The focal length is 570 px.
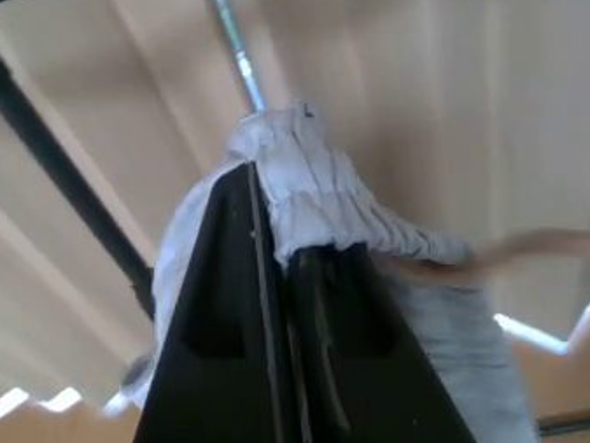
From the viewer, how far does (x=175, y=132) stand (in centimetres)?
74.2

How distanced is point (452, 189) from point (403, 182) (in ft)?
0.226

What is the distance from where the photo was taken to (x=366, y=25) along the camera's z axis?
635 millimetres

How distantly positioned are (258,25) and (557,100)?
15.59 inches

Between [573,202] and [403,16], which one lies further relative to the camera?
[573,202]

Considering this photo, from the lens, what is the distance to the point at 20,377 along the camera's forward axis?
124.3 cm

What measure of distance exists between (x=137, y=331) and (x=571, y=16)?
889 mm

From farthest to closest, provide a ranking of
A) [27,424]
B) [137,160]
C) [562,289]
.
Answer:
[27,424]
[562,289]
[137,160]

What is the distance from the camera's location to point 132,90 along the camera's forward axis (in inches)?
26.46

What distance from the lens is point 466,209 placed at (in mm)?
876

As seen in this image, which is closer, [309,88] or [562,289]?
[309,88]

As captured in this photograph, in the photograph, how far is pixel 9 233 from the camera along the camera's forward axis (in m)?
0.859

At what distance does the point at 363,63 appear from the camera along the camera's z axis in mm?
676

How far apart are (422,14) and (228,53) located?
0.207m

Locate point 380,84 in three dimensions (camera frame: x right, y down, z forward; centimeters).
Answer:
(10.1, -16.5, 69.7)

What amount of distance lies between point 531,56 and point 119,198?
54.2 cm

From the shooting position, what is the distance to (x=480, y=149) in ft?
2.653

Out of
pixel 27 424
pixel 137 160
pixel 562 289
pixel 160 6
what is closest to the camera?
pixel 160 6

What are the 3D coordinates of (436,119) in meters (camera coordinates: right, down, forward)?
(0.171, -0.125, 0.720)

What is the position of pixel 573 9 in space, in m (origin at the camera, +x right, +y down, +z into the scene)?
(0.296, -0.229, 0.642)

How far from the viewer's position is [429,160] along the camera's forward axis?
775mm

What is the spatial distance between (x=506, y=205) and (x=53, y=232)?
69.8 centimetres

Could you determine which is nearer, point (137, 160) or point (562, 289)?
point (137, 160)
